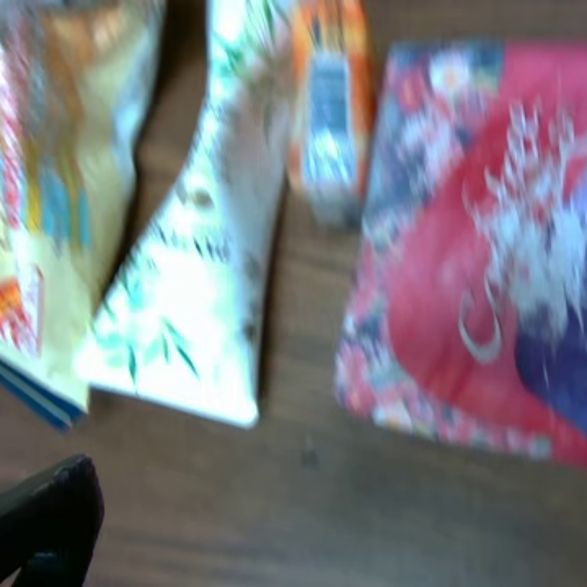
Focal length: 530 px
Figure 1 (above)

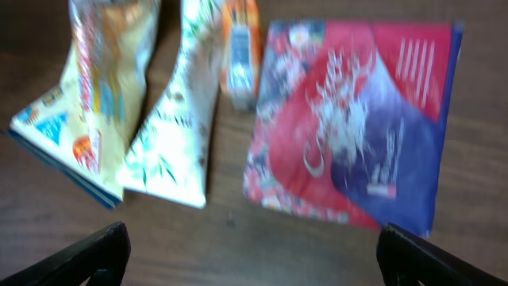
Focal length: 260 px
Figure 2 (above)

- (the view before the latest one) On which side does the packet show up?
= left
